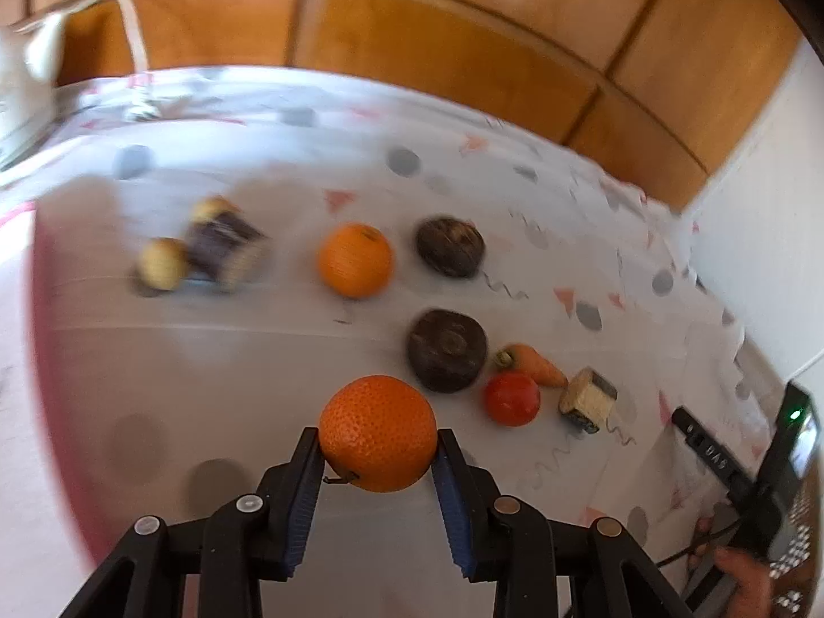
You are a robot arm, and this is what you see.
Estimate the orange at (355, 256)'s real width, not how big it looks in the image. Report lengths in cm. 3.9 cm
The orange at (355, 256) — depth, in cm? 16.8 cm
